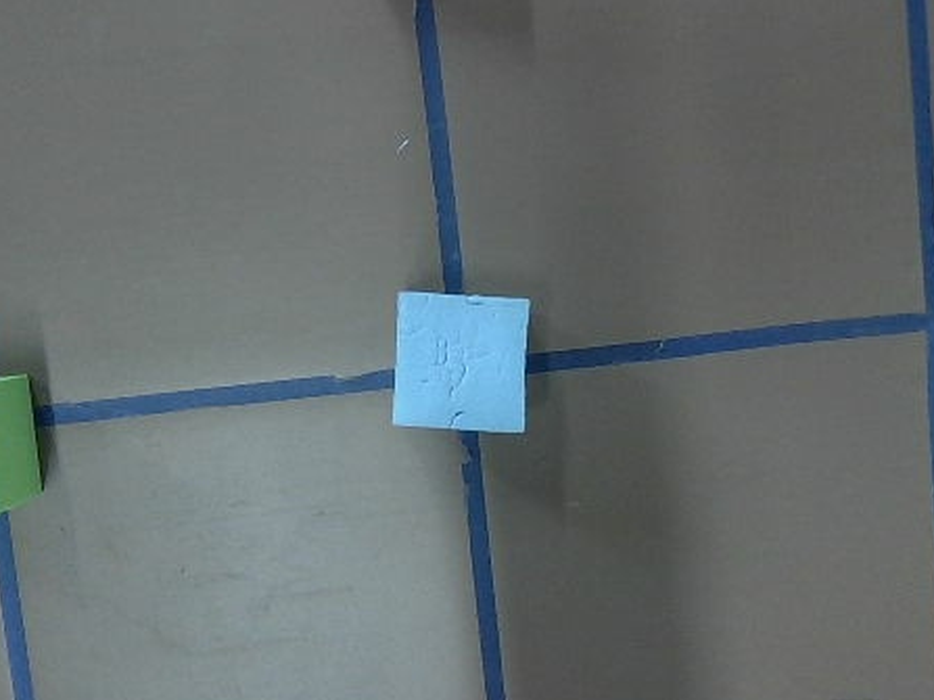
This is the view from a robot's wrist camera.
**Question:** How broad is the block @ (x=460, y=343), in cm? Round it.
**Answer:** 6 centimetres

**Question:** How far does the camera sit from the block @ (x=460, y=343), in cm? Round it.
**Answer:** 44 centimetres

